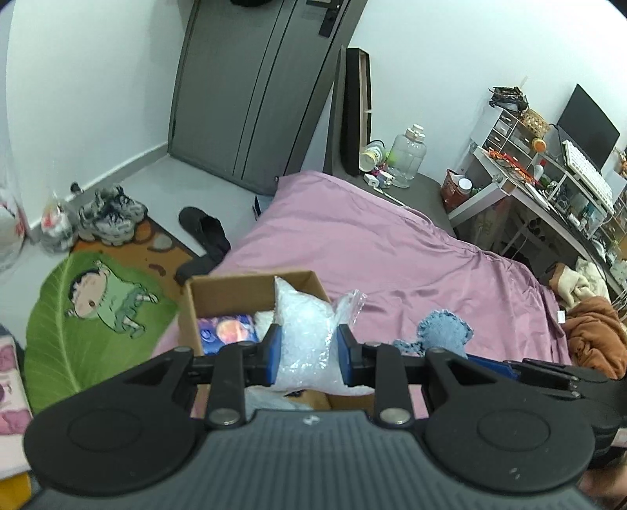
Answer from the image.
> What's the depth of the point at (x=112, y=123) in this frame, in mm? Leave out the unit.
942
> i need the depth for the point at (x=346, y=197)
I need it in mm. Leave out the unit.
681
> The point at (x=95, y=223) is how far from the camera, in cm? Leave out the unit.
84.3
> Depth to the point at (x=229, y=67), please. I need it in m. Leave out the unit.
1.095
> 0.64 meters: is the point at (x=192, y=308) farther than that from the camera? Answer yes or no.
No
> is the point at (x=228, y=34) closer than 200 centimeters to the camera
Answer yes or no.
Yes
